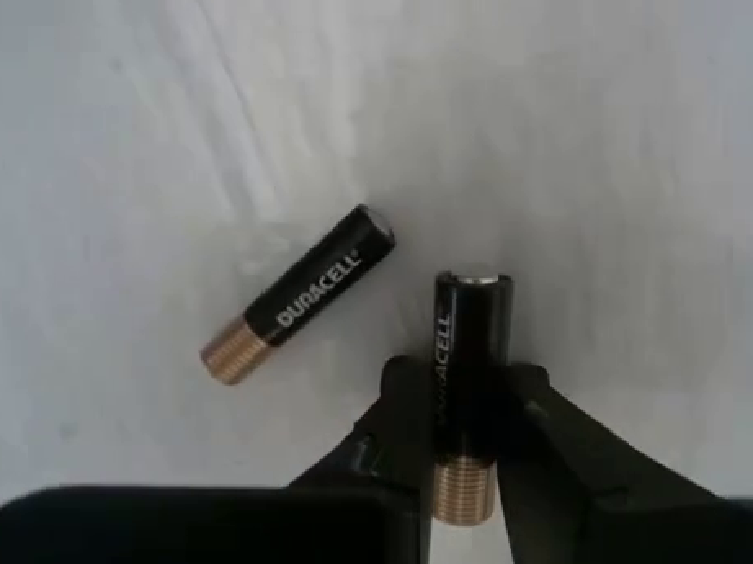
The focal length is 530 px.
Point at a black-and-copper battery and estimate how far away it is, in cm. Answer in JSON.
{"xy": [355, 244], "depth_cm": 9.5}
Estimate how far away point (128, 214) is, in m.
0.11
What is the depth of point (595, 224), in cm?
10.3
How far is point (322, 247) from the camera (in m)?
0.10
